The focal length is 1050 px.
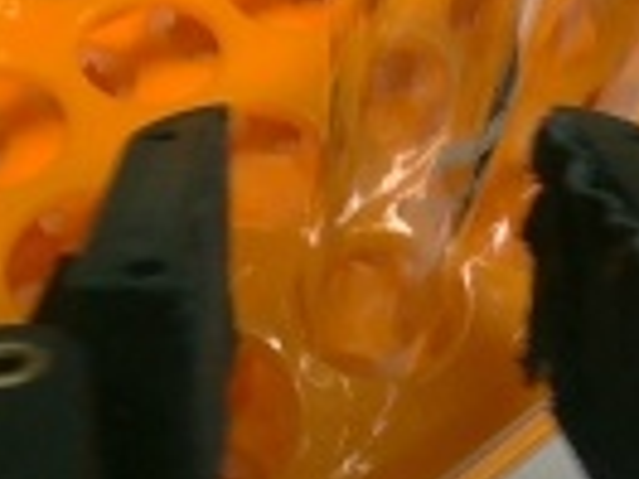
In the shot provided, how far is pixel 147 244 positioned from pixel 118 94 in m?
0.061

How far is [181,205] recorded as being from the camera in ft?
0.270

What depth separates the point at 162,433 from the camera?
0.247ft

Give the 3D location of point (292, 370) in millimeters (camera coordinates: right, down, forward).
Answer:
(-3, 13, 111)

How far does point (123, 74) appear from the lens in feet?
0.447

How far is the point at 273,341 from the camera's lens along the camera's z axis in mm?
113

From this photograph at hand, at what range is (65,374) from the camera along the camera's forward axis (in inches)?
2.71

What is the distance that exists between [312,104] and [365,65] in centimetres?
5.1

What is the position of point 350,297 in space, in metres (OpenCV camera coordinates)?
(0.003, 0.006, 0.108)

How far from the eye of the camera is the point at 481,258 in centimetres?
11.6

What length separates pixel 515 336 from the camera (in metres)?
0.110

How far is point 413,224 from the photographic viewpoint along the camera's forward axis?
0.317 ft

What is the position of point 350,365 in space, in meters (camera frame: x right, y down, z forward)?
(0.003, 0.013, 0.112)

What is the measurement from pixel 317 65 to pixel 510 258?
38mm

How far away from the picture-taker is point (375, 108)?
0.084m
